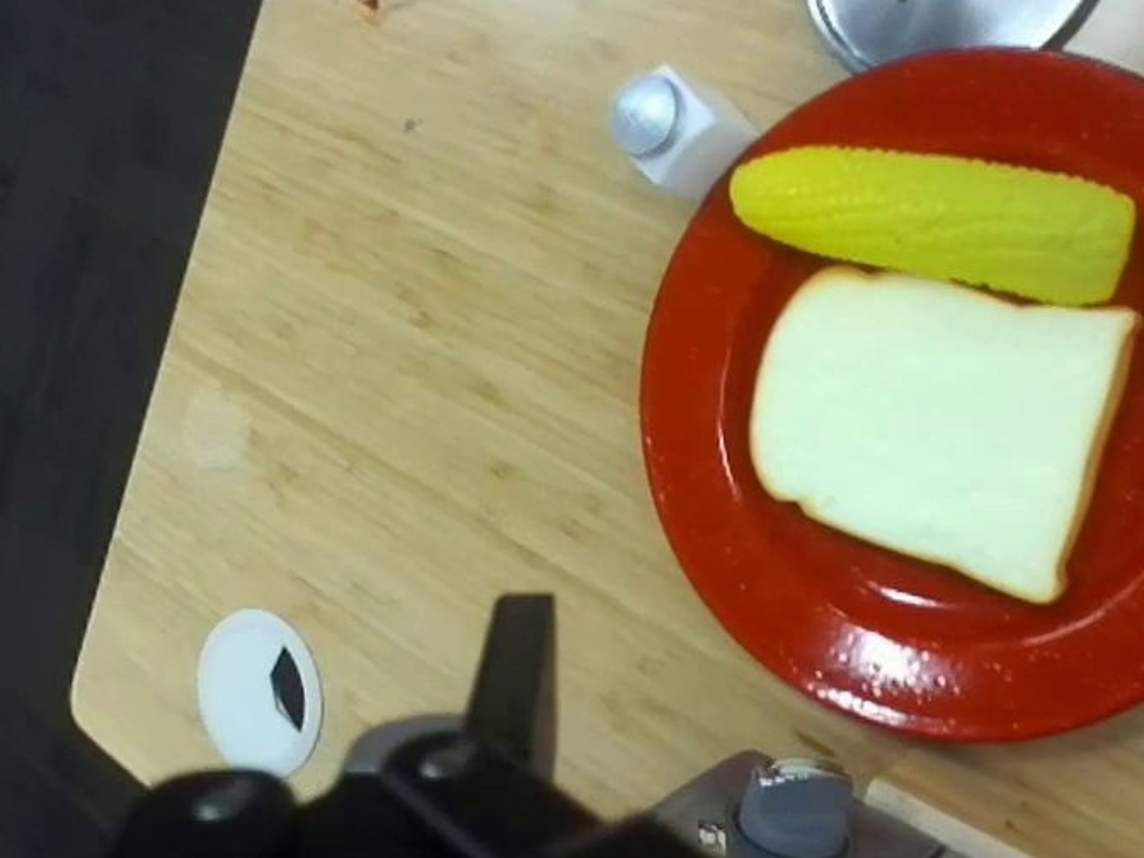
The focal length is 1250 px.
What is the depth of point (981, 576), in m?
0.46
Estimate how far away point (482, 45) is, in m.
0.59
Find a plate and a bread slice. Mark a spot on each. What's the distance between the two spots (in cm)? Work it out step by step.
Plate: pixel (901, 642), depth ≈ 48.5 cm
Bread slice: pixel (938, 392), depth ≈ 46.5 cm
Offset across the image ≈ 9.6 cm
Depth offset = 48.5 - 46.5 = 2.0 cm
Straight-line distance = √(offset across the image² + depth offset²) = √(9.6² + 2.0²) = 9.8 cm
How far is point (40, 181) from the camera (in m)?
2.02
